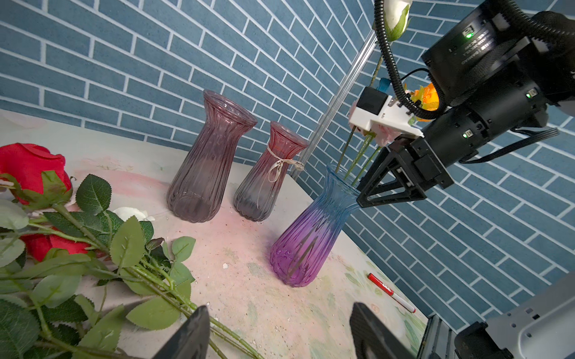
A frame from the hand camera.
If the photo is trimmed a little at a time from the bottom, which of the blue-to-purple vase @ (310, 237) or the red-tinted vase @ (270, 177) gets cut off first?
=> the blue-to-purple vase
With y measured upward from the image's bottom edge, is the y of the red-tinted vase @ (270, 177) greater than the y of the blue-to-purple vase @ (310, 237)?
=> yes
